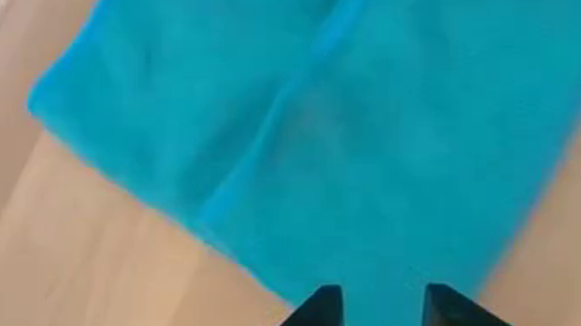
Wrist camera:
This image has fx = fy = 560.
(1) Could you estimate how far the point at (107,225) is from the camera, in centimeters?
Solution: 23.7
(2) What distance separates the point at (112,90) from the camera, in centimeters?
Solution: 24.6
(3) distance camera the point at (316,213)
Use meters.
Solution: 0.210
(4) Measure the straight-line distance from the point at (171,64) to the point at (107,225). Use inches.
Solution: 2.8
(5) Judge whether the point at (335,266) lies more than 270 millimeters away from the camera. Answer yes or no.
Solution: no
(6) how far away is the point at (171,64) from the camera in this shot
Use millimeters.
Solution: 241
